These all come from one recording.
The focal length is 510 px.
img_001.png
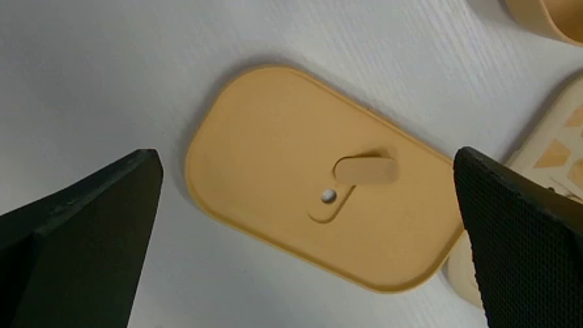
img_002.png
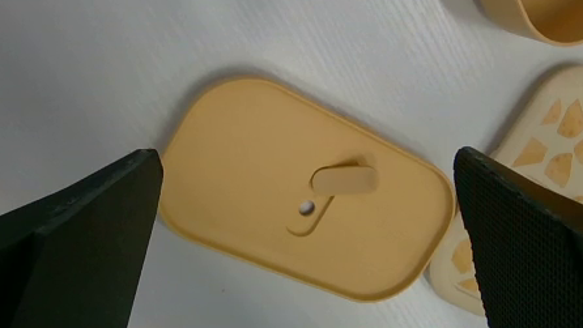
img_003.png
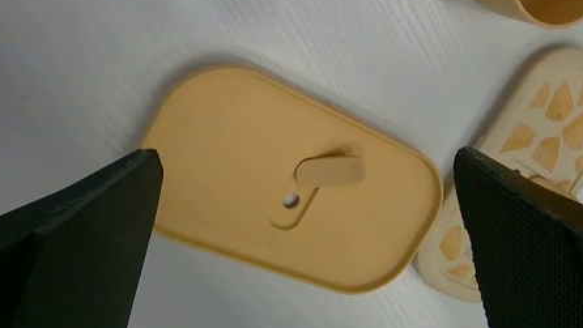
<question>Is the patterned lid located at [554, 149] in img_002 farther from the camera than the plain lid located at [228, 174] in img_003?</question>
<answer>Yep</answer>
